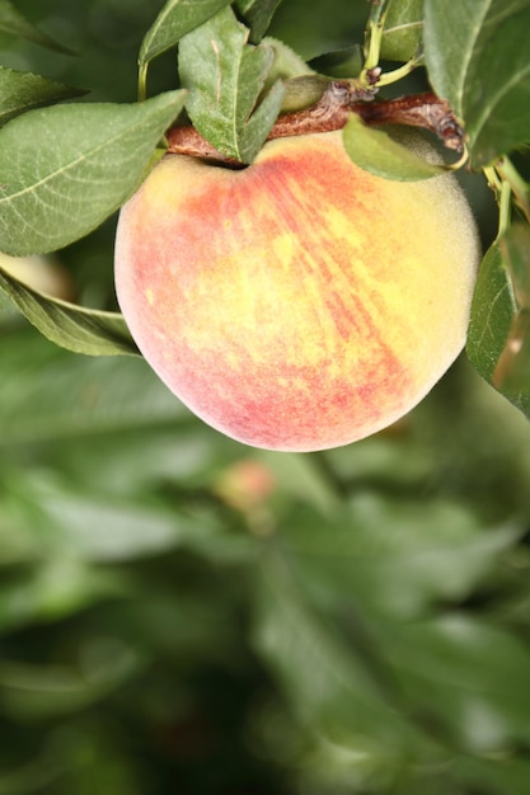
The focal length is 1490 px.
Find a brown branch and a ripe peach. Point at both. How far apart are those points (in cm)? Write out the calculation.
Brown branch: at (337, 118), depth ≈ 30.7 cm
Ripe peach: at (296, 290), depth ≈ 30.4 cm
Difference in the image plane ≈ 3.7 cm
Depth difference = 30.7 - 30.4 = 0.3 cm
Total distance = sqrt(difference in the image plane^2 + depth difference^2) = sqrt(3.7^2 + 0.3^2) = 3.7 cm
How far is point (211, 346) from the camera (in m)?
0.312
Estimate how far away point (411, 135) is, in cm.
32.2
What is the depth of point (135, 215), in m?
0.320
